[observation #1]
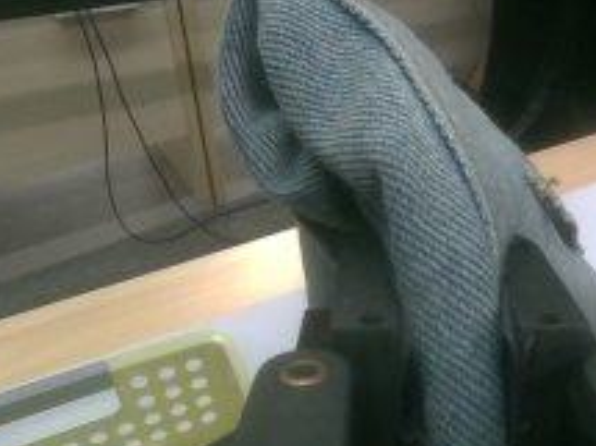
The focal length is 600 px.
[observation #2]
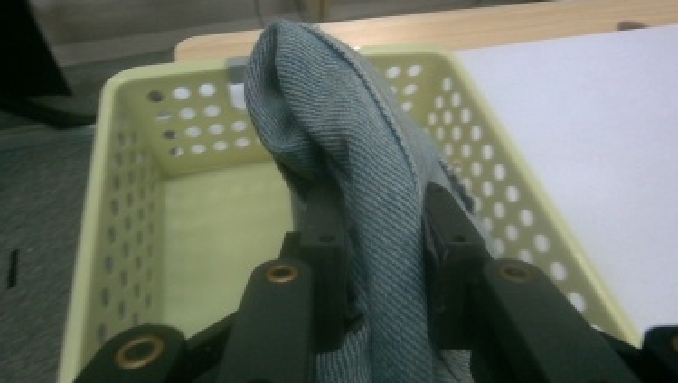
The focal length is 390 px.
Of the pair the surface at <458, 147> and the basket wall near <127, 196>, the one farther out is the surface at <458, 147>.
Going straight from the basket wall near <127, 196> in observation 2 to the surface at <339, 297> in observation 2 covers 0.167 metres.
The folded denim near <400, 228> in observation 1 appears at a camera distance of 0.089 metres.
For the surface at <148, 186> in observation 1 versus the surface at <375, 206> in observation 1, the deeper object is the surface at <148, 186> in observation 1.
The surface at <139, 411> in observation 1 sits 0.352 metres from the camera.
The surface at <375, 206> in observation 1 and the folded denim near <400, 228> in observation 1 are 0.009 metres apart.
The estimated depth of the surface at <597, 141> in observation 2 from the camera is 0.337 metres.
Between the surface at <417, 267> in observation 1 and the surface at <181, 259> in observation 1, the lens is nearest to the surface at <417, 267> in observation 1.
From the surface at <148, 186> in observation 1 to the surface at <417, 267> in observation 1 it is 1.689 metres.
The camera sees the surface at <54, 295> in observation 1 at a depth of 1.492 metres.
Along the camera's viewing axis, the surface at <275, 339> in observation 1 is 0.451 metres out.
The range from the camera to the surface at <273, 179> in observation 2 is 0.285 metres.
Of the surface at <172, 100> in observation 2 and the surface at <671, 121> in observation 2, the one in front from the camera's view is the surface at <172, 100> in observation 2.
